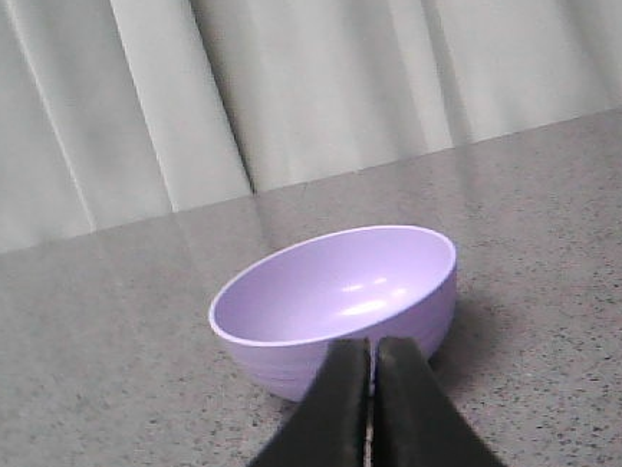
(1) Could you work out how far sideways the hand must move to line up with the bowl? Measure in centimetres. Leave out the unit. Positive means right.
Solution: -2
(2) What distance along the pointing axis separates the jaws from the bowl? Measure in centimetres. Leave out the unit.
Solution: 28
